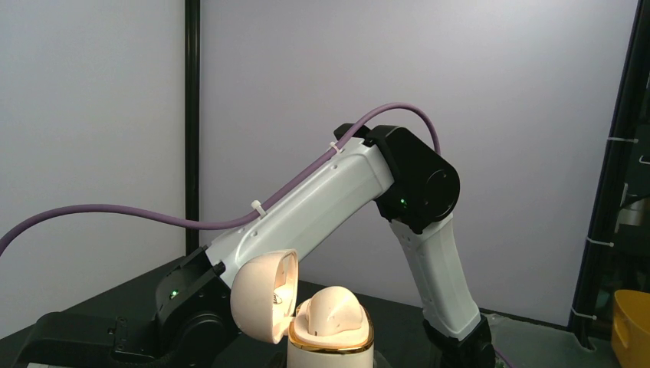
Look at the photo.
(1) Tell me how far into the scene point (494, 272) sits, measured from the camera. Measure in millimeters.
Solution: 762 mm
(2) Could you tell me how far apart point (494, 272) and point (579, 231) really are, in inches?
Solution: 7.5 in
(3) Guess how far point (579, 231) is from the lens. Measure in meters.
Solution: 0.693 m
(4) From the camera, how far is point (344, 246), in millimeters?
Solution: 858 mm
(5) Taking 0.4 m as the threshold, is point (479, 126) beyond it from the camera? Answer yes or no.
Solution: yes
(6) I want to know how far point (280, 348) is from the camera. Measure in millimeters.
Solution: 606 mm
